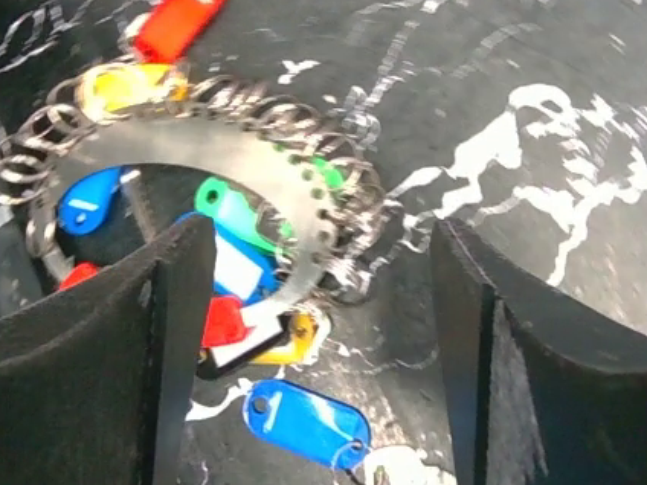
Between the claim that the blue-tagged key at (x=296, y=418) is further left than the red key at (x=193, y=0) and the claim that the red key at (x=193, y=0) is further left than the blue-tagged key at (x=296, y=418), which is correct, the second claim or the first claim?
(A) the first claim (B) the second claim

B

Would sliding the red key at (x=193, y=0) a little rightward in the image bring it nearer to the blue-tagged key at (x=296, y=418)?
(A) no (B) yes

B

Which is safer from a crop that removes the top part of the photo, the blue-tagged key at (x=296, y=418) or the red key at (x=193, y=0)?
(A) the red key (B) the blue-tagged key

B

